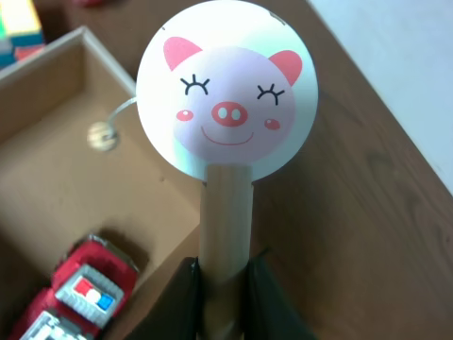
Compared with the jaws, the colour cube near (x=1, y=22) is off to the left.
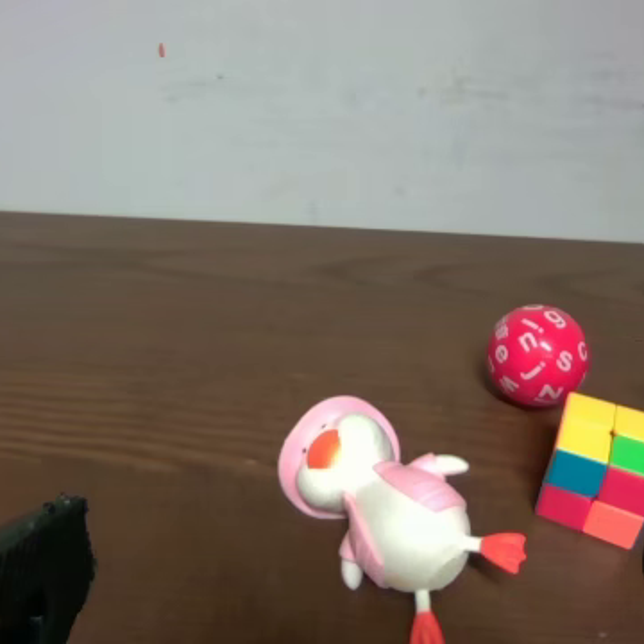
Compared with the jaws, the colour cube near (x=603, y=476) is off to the right.
